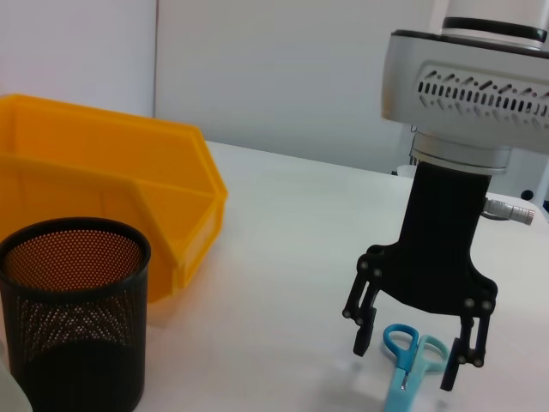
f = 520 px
**Question:** How much distance lies between the spot at column 473, row 84 and the spot at column 26, row 294, point to point, in millimeters?
**Answer:** It comes to 241 millimetres.

**Question:** i need the depth for the scissors near column 405, row 371
Report lengths in millimeters.
**Answer:** Approximately 385 millimetres.

**Question:** Can you see whether the spot at column 473, row 84 or the spot at column 259, row 81 is farther from the camera?
**Answer:** the spot at column 259, row 81

**Question:** Give me the depth of the pen holder near column 74, row 309. Report lengths in millimeters.
**Answer:** It's about 269 millimetres away.

